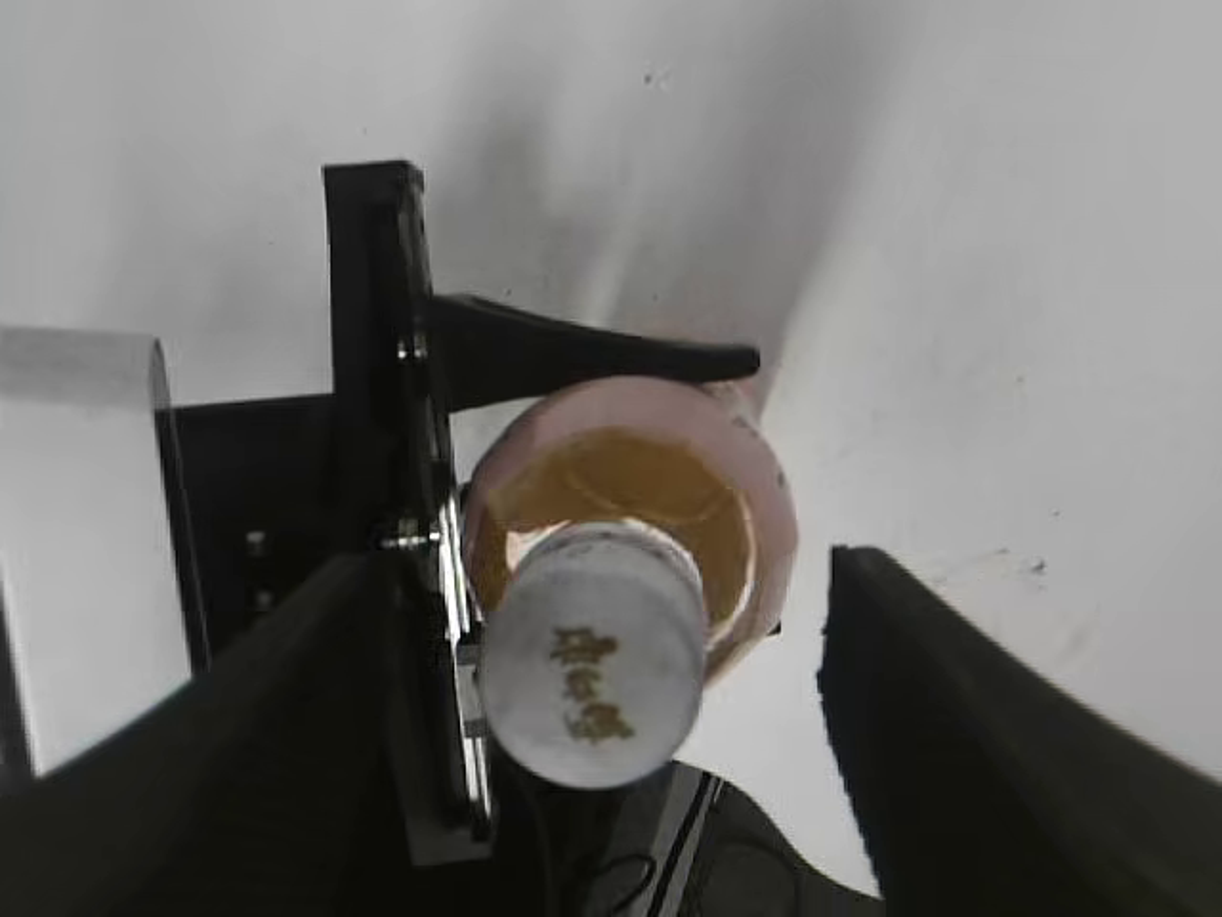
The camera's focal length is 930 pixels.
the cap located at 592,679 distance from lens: 11 cm.
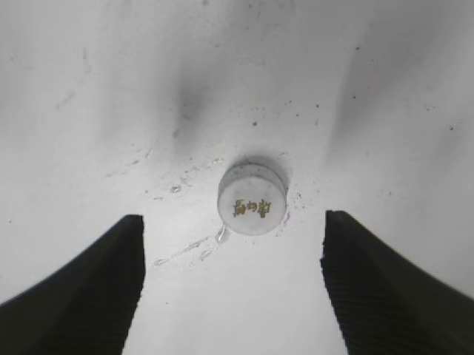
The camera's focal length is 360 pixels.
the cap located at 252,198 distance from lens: 15 cm.
